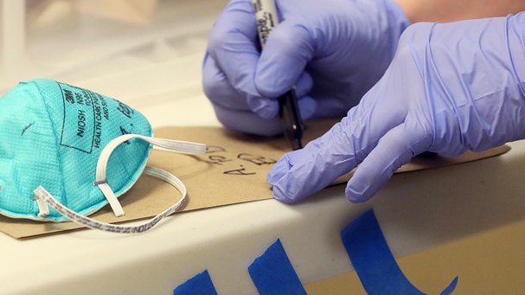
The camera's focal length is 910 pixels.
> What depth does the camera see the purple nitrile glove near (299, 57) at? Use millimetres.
551 mm
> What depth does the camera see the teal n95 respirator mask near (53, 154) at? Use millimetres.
446 mm
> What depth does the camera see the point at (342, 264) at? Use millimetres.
471 mm
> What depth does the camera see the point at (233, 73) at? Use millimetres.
568 mm
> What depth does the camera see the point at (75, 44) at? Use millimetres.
751 mm
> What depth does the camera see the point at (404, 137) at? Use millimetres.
455 mm
